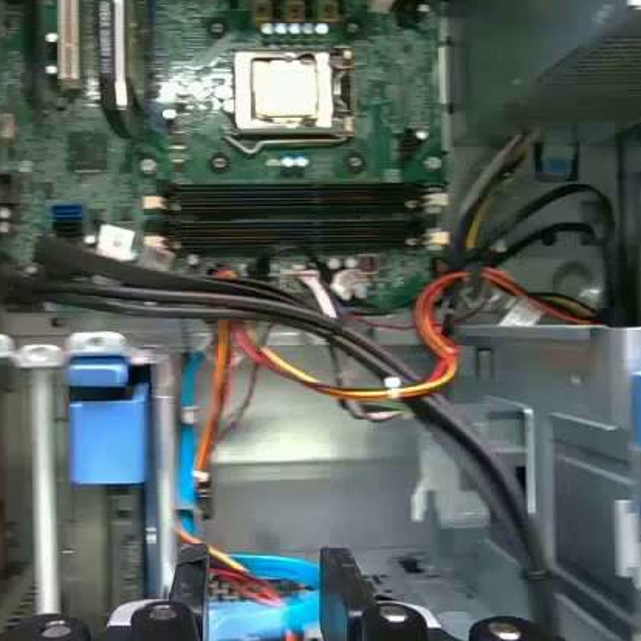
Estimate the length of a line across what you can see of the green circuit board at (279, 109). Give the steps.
Actual size ≈ 24.5 cm
Opposite edges: (0, 109), (442, 109)
Size in pixels = 442 − 0 = 442 px
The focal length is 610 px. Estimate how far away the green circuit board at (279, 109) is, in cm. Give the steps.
Distance from the camera = focal length × actual size / size in pixels = 610 × 24.5 / 442 = 33.8 cm
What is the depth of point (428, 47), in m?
0.342
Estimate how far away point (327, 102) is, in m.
0.338
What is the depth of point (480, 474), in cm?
25.2
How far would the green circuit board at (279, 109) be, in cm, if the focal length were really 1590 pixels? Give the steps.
Distance from the camera = focal length × actual size / size in pixels = 1590 × 24.5 / 442 = 88.1 cm
